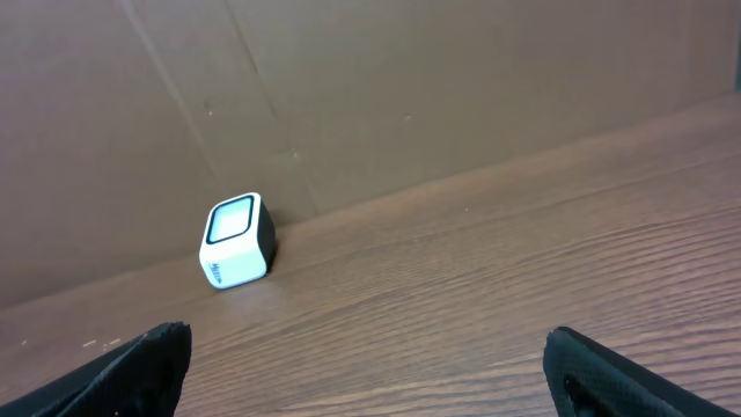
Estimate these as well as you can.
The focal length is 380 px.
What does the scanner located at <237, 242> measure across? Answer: Roughly 11.8 centimeters.
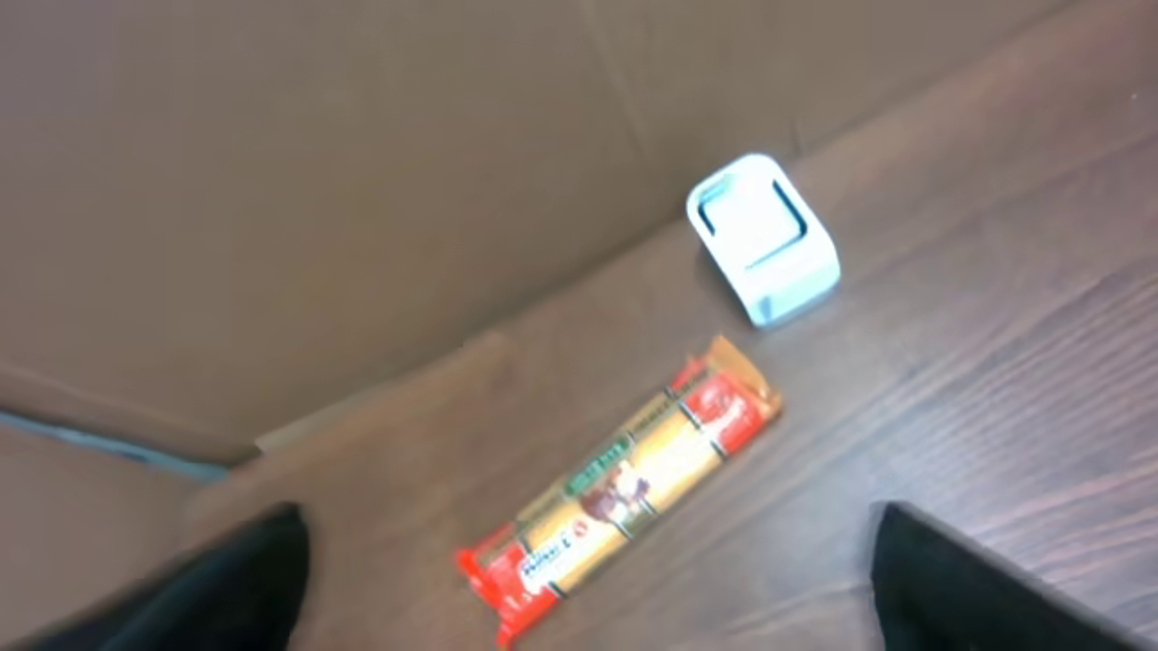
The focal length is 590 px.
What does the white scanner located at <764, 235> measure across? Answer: Roughly 9.3 centimeters.
